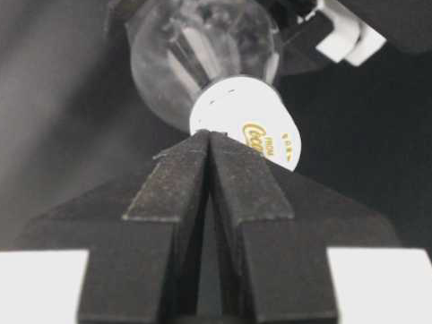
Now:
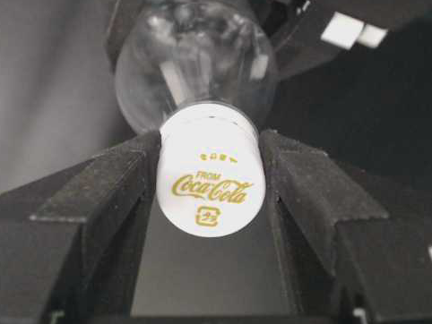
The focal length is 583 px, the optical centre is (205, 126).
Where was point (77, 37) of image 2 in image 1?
out of view
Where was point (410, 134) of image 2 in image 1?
[355, 155]
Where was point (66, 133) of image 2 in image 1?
[31, 88]
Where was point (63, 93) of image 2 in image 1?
[37, 46]
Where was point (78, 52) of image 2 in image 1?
[63, 9]
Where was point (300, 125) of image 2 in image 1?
hidden
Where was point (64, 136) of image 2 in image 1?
[27, 90]
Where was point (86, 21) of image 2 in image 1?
out of view
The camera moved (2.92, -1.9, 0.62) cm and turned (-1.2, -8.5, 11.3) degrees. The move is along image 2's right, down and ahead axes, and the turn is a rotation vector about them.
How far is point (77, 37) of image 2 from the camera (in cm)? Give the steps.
In image 1: out of view, so can't triangulate
Estimated depth ≈ 32.8 cm
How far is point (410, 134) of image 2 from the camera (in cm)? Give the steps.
In image 1: (355, 155)
Lens distortion: small
Without the rotation = (355, 155) rotated by (1.2, 8.5, -11.3) degrees = (453, 104)
Disparity in x = 453 − 410 = 43 px
Pixels from centre = 453 − 205 = 248 px
Depth = (focal length × move right − pixels from centre × move ahead) / disparity = (583 × 2.92 − 248 × 0.62) / 43 = (1702.36 − 153.76) / 43 = 1548.6 / 43 = 36.0 cm
